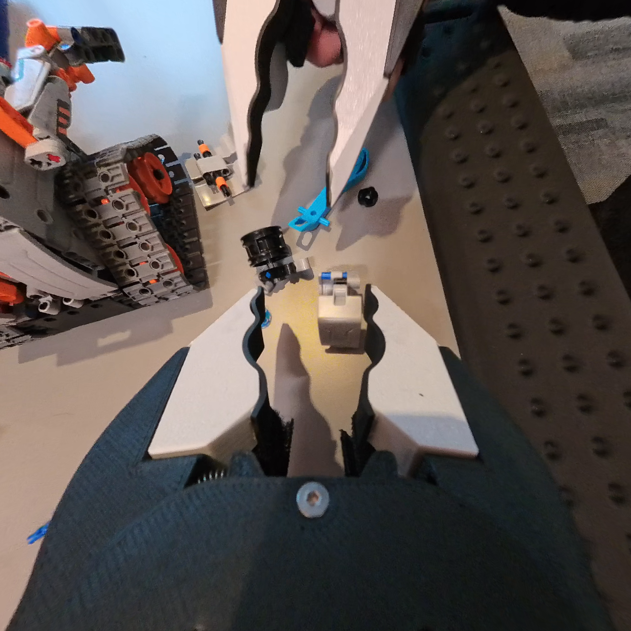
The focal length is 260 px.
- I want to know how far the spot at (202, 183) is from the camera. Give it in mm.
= 230
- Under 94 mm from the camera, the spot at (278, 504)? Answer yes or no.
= Yes.
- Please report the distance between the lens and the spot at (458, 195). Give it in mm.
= 187
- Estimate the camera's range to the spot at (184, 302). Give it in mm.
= 203
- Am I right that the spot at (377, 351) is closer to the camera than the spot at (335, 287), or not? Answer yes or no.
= Yes.
